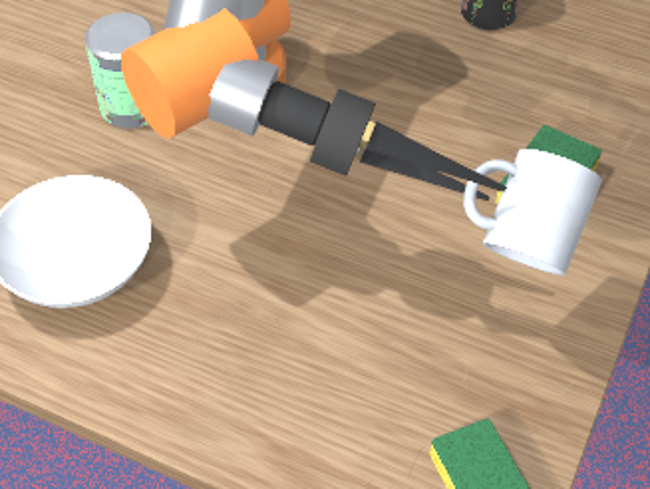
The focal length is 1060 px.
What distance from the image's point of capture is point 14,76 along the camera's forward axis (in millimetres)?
1242

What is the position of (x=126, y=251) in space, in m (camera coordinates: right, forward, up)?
(-0.201, 1.073, -0.007)

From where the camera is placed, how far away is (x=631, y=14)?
1.32m

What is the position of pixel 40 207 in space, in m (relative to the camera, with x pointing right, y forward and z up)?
(-0.291, 1.085, 0.038)

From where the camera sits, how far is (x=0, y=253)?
1043 millimetres

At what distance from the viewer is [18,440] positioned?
173.1 cm

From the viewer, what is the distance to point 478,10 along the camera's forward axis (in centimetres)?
127.6

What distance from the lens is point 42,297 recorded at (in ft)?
3.39

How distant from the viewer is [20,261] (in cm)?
106.0

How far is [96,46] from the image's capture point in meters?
1.11

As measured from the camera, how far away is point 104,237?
109.0cm

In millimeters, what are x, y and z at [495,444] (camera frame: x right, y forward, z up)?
(149, 925, -174)
